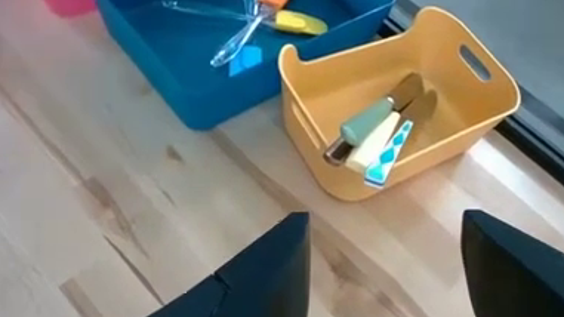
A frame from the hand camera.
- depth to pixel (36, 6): 20.3 inches
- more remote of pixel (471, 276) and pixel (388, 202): pixel (388, 202)
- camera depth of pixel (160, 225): 15.8 inches
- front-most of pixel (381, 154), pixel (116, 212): pixel (381, 154)
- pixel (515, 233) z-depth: 3.4 inches
